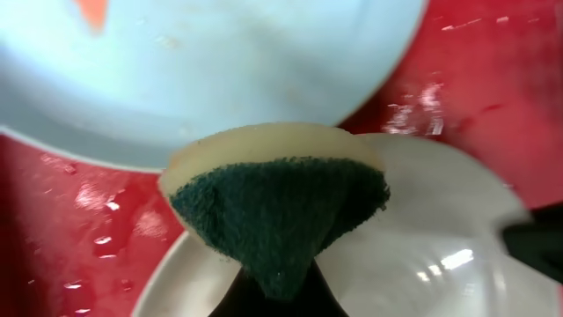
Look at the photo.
At which pixel can you see the sponge, and how far away, in cm? If it isn't there, say n/a. -> (280, 198), 6.7 cm
Looking at this photo, what's the depth of the surface at (10, 188)? -> 9.6 cm.
So how far is the surface at (442, 19) from the surface at (276, 47)? -> 8.6 cm.
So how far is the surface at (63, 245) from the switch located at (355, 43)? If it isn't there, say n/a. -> n/a
